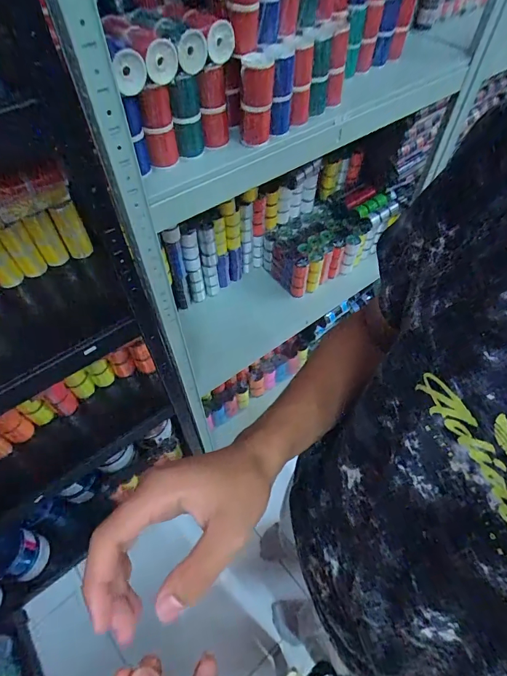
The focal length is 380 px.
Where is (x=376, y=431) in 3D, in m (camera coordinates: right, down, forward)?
(0.097, 0.073, 0.299)

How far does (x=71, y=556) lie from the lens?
3.970 ft

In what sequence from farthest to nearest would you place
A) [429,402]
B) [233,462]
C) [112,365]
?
[112,365] → [233,462] → [429,402]

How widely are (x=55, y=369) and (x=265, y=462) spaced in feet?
1.509

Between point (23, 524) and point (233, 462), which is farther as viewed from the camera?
point (23, 524)

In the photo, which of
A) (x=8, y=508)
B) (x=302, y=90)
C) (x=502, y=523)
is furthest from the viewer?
(x=8, y=508)

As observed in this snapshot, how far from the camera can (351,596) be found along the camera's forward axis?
32.6 centimetres

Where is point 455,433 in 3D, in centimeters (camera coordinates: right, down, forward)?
(12.1, 5.7, 22.8)

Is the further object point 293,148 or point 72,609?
point 72,609

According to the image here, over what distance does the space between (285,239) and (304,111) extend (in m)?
0.478

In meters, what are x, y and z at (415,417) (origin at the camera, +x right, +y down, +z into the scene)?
(0.107, 0.053, 0.252)

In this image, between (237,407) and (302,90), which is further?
(237,407)

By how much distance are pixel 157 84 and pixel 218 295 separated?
0.687 m

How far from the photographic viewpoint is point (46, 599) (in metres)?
1.133

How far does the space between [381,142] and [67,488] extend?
52.78 inches

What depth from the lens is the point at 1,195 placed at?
1.842 feet

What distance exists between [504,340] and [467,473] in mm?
82

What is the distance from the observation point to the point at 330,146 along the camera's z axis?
2.166 feet

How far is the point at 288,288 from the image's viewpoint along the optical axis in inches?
43.32

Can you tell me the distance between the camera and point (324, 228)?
3.599 ft

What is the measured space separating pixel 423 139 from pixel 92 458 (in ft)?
4.291

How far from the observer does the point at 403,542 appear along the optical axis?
27.3 cm

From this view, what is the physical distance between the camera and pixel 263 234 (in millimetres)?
1077
